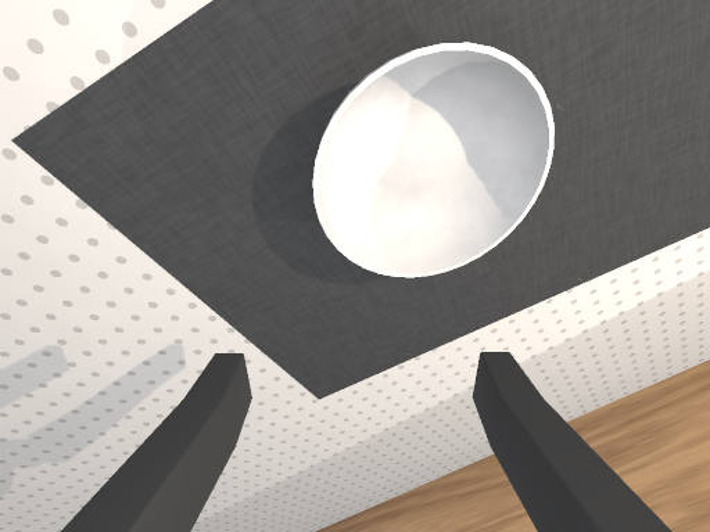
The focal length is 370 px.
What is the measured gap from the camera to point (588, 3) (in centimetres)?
20.1

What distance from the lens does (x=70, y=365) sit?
0.31m

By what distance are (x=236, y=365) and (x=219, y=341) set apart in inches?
9.14

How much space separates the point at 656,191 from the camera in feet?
0.96

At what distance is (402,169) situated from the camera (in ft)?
0.79

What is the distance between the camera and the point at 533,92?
185 mm

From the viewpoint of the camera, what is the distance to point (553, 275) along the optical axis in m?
0.33

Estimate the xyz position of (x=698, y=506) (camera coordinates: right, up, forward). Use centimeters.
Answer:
(39.4, -27.6, 42.0)

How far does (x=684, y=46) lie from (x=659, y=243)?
0.566ft

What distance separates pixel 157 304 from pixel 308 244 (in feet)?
0.42

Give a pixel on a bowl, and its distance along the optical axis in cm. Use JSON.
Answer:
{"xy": [433, 160], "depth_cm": 24.0}

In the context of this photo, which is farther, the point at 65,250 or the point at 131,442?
the point at 131,442

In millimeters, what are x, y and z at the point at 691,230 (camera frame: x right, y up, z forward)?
(301, 32, 328)

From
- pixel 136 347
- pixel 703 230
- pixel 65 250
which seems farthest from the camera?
pixel 703 230

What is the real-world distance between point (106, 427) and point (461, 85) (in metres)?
0.44

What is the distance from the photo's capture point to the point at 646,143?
0.26 m

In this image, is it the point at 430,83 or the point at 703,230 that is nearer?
the point at 430,83

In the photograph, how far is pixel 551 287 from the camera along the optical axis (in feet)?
1.13
